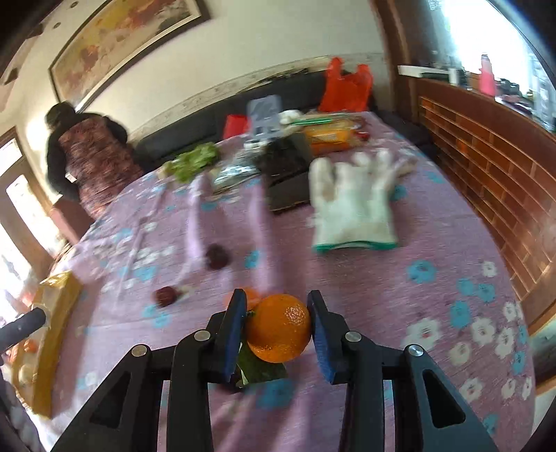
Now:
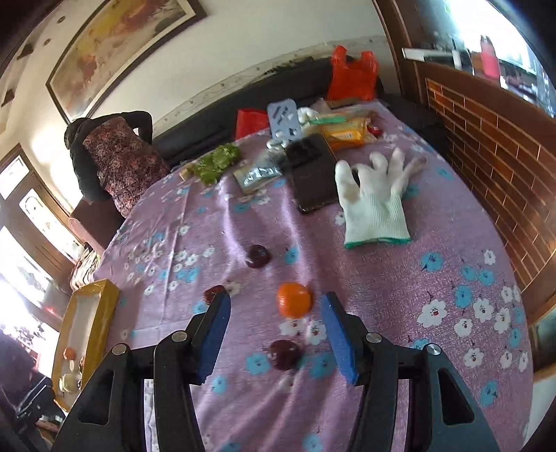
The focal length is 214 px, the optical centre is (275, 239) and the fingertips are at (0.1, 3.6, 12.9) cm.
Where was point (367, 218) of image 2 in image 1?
[344, 219]
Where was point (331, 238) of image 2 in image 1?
[300, 242]
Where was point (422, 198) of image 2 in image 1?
[410, 201]
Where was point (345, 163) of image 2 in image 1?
[324, 161]
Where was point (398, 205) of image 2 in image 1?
[382, 206]
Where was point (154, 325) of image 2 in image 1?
[106, 324]
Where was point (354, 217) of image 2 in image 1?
[328, 217]
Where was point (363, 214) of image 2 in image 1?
[339, 214]
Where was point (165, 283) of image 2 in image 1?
[122, 281]
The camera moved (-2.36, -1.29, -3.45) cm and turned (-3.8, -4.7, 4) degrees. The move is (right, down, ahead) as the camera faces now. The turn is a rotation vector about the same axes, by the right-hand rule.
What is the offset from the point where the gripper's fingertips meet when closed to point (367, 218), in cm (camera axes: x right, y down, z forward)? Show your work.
Match in image 1: (344, 219)
Lens distortion: small
Without the rotation = (344, 219) rotated by (3.8, 4.7, -4) degrees = (363, 198)
Disparity in y = 198 − 218 = -20 px
Pixels from centre = 198 − 239 = -41 px
Depth = (focal length × move down − pixels from centre × move ahead) ÷ disparity = (214 × (-1.29) − (-41) × (-3.45)) ÷ (-20) = (-276.06 − 141.45) ÷ (-20) = -417.51 ÷ (-20) = 20.9 cm
Right of the camera ≈ 9.8 cm
Down from the camera ≈ -2.3 cm
From the fingertips = (right, down, depth) − fingertips = (9.8, -2.3, 20.9) − (0.1, 3.6, 12.9) = (9.7, -5.9, 8.0) cm
Between the fingers? no
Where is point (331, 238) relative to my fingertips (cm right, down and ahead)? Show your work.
Match in image 1: (300, 242)
Lens distortion: too large to triangulate
Depth by eye ≈ 24.2 cm
Right of the camera ≈ 6.6 cm
Down from the camera ≈ -0.1 cm
From the fingertips = (right, down, depth) − fingertips = (6.6, -0.1, 24.2) − (0.1, 3.6, 12.9) = (6.5, -3.7, 11.3) cm
Between the fingers? no
